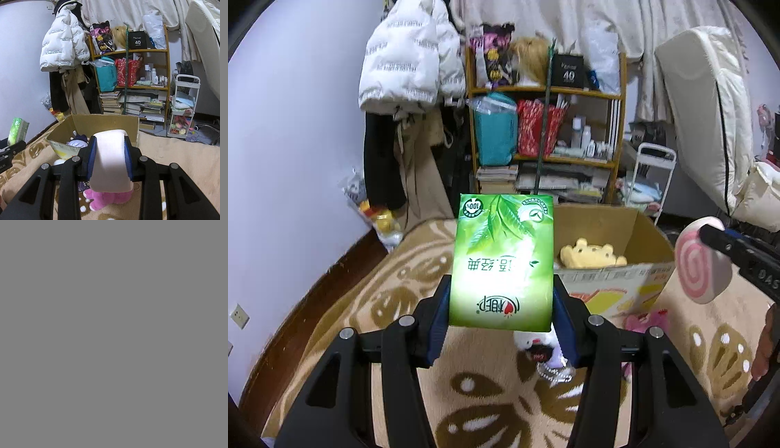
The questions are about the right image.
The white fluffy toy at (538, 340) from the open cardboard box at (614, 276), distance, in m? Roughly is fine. Straight line: 0.11 meters.
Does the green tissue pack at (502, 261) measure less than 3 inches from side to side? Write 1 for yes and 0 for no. 1
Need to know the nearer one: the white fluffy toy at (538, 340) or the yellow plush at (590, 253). Pretty sure it's the white fluffy toy.
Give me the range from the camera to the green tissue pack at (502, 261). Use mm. Maybe 102 millimeters.
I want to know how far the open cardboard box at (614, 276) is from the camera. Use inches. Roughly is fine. Roughly 9 inches.
